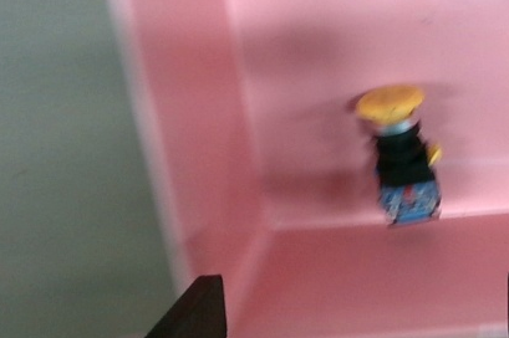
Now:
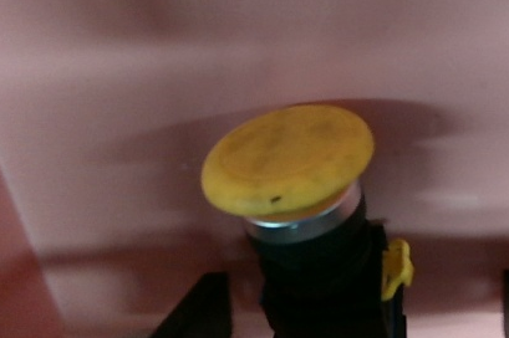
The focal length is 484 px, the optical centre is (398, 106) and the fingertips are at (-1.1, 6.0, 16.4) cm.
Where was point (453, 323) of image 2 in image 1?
[460, 202]
